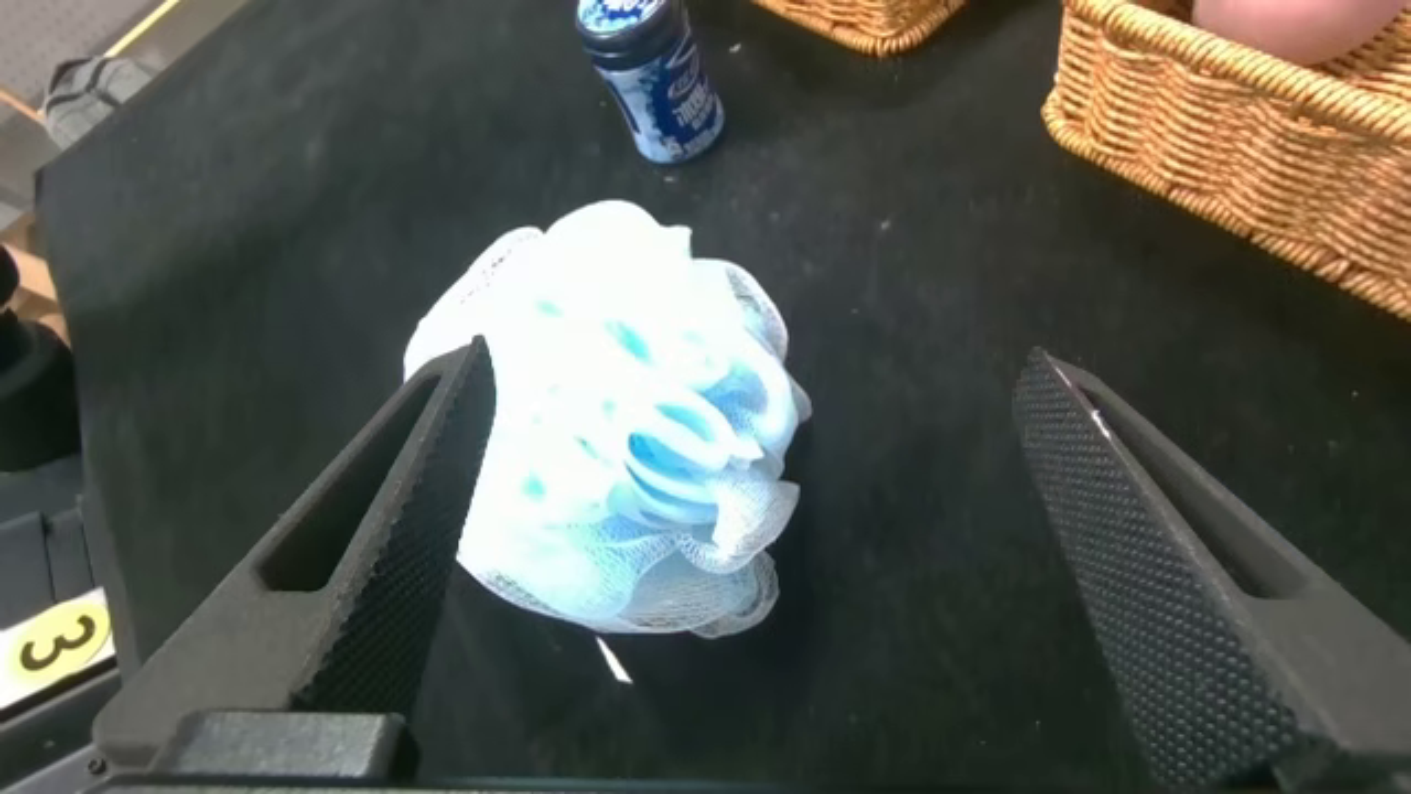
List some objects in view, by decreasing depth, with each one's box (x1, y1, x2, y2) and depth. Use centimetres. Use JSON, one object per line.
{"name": "blue bottle", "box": [578, 0, 725, 163], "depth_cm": 31.3}
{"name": "wicker basket", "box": [1043, 0, 1411, 320], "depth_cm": 21.9}
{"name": "white mesh bath sponge", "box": [403, 201, 811, 637], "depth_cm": 19.9}

